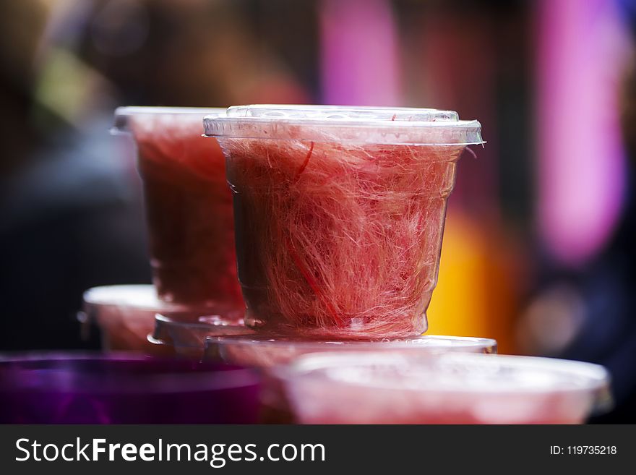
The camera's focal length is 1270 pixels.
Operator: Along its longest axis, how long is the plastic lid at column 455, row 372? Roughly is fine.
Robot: about 0.10 metres
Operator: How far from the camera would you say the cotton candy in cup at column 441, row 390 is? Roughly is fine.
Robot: about 0.38 metres
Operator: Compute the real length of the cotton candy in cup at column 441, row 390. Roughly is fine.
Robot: about 0.10 metres
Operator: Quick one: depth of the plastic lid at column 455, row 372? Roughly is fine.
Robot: about 0.41 metres
